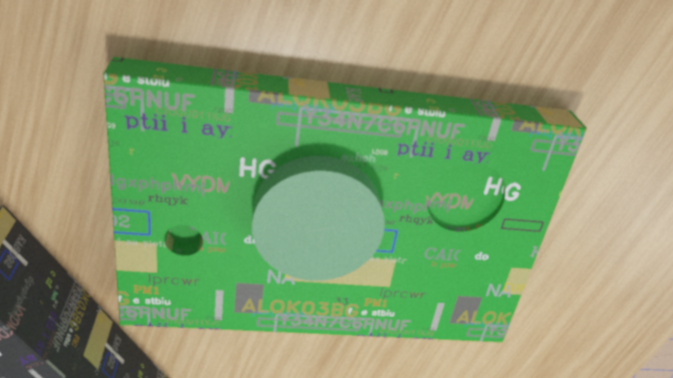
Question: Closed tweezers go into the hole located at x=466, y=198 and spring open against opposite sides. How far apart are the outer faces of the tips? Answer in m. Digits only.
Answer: 0.030

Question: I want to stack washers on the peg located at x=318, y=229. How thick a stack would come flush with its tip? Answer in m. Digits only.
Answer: 0.011

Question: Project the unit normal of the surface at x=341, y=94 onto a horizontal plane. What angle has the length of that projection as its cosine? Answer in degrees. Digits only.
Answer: 0

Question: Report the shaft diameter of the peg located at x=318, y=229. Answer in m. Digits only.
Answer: 0.047

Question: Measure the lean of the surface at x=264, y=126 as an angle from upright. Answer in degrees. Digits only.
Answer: 90

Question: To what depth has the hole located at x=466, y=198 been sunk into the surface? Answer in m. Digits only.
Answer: 0.003

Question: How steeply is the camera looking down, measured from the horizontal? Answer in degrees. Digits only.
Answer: 59

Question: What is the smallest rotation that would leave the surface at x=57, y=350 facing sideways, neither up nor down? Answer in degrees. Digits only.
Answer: 0

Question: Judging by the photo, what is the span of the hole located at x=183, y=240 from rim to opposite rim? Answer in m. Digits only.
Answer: 0.014

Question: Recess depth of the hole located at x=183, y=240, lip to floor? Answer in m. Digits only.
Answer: 0.008

